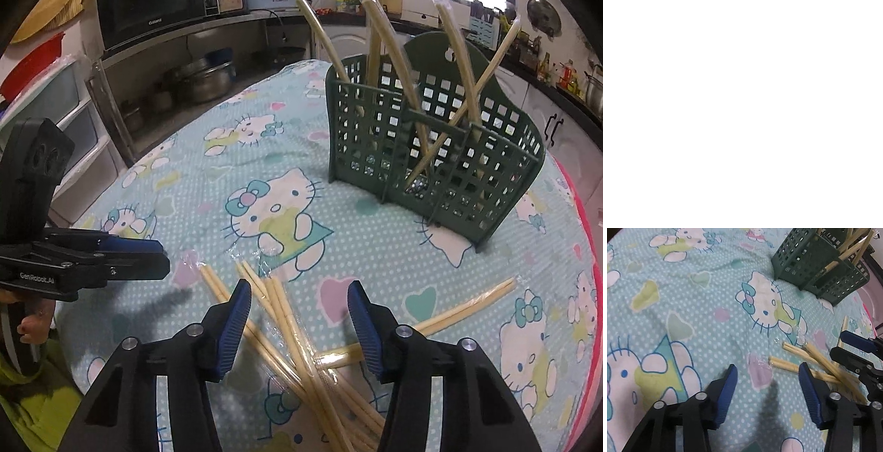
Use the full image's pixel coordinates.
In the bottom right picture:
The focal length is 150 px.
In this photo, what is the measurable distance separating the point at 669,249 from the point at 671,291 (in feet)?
0.268

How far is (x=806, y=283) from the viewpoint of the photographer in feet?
0.789

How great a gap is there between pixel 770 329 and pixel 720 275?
9.6 centimetres

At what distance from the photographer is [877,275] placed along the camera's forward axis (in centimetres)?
43.8

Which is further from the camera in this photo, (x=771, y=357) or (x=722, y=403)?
(x=771, y=357)

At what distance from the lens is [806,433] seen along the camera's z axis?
0.438 ft

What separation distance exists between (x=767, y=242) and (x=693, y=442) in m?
0.364

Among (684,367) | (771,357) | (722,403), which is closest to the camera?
(722,403)

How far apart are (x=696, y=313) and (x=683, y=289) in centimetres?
3.5

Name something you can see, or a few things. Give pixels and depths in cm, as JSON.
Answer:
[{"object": "cartoon-cat tablecloth", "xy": [674, 280], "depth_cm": 14.7}, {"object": "green slotted utensil basket", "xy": [804, 259], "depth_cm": 19.5}]

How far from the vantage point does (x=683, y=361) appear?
0.120 m

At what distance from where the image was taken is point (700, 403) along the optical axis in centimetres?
7.6

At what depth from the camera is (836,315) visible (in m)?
0.275

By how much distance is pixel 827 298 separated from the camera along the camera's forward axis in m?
0.278

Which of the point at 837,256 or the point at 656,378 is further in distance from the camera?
the point at 837,256

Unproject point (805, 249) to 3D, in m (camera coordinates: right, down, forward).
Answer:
(0.086, -0.135, 0.179)

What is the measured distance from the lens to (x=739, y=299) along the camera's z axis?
0.576 ft

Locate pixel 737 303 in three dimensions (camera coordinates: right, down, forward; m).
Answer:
(-0.010, -0.042, 0.171)
